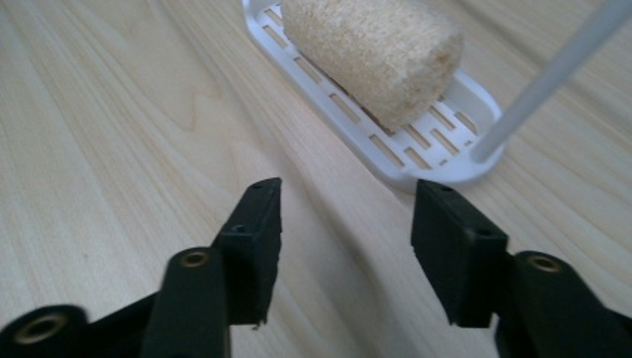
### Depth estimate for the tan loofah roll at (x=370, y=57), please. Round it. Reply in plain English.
It's 13 centimeters away.

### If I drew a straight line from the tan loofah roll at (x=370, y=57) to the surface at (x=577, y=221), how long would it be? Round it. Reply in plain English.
Estimated: 12 centimeters.

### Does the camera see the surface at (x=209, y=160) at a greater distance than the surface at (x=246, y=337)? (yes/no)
Yes.

